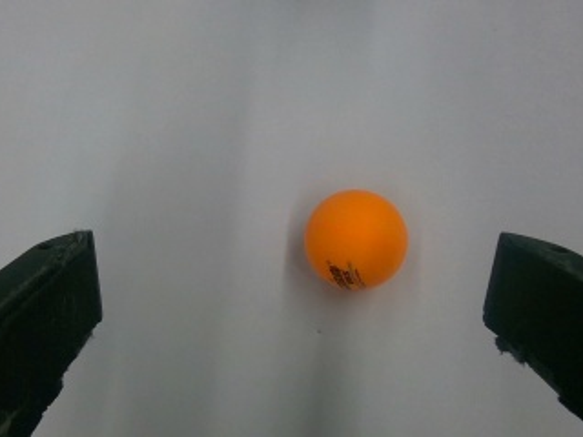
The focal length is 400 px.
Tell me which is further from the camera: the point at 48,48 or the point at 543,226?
the point at 48,48

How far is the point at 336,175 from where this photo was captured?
0.646ft

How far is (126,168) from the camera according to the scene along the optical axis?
208mm

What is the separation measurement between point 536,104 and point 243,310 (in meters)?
0.17

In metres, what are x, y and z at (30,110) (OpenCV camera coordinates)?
(-0.156, -0.065, 0.223)

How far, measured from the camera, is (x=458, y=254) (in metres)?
0.18

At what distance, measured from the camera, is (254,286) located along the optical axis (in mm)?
187

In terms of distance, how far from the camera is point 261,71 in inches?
8.46

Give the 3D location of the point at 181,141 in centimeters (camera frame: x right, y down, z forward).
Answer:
(-6.0, -4.2, 20.9)

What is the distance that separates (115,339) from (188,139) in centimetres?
10.9

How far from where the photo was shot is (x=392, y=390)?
6.74 inches

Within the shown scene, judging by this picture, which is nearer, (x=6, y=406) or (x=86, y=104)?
(x=6, y=406)

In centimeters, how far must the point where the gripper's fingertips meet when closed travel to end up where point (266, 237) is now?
7.9

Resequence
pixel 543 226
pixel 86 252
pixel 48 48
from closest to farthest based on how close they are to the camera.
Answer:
pixel 86 252 → pixel 543 226 → pixel 48 48

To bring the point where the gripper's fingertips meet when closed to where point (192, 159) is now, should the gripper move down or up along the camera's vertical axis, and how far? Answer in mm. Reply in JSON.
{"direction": "up", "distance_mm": 39}

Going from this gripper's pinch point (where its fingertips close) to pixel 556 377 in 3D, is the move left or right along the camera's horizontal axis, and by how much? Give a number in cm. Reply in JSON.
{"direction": "right", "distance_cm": 5.1}

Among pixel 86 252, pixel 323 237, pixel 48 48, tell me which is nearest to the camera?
pixel 86 252

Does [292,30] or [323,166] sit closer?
[323,166]

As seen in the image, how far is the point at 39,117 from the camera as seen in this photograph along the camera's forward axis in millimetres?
221

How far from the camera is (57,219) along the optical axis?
0.20 m

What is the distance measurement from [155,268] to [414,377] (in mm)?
129

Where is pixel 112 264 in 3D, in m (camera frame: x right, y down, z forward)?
(-0.092, 0.024, 0.195)

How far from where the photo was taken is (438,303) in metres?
0.18

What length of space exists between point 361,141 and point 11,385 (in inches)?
6.99

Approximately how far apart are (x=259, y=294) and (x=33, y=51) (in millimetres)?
208

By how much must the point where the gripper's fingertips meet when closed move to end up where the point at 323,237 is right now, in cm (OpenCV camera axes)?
(1.3, 0.0, 4.2)

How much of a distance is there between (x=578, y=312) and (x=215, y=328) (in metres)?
0.14
